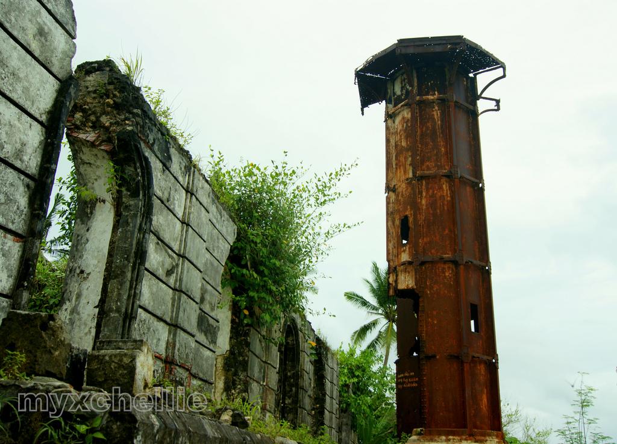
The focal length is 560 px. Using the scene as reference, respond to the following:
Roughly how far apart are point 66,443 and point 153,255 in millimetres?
2574

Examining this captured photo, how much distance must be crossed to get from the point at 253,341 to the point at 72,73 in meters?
5.38

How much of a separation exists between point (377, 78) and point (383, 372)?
11.3 m

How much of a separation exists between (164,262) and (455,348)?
5.31 metres

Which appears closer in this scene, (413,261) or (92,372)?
(92,372)

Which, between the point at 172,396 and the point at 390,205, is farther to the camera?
the point at 390,205

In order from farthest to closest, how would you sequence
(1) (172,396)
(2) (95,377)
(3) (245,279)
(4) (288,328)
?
1. (4) (288,328)
2. (3) (245,279)
3. (1) (172,396)
4. (2) (95,377)

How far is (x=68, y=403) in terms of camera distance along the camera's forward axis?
2785 millimetres

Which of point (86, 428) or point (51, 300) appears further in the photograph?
point (51, 300)

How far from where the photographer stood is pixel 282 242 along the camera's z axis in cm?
842

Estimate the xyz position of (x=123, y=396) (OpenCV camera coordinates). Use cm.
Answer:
(-106, 99, 319)

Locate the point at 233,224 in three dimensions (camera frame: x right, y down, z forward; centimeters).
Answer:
(-102, 3, 764)

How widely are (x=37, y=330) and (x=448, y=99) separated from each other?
28.3ft

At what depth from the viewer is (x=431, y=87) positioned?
1035cm

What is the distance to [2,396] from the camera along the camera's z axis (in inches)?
104

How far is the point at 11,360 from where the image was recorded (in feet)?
9.70

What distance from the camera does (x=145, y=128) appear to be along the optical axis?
5176 mm

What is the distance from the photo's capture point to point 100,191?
514 cm

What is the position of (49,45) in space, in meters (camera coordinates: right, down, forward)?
(-1.74, -1.18, 3.74)

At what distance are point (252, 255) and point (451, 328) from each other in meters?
3.42

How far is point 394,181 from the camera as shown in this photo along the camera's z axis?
405 inches

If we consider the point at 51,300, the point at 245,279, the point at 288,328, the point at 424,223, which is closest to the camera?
the point at 51,300

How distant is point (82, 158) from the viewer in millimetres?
5148
